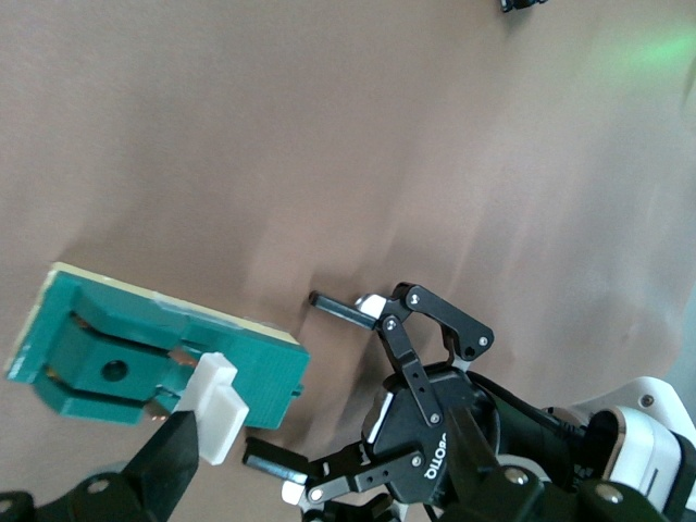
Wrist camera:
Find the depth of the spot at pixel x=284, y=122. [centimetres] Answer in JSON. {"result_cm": 21.4}
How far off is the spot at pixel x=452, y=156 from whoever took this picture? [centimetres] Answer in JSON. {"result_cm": 27.9}
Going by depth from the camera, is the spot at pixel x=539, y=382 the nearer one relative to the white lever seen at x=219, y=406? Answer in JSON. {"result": false}
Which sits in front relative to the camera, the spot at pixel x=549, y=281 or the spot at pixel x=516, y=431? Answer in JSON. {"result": "spot at pixel x=516, y=431"}
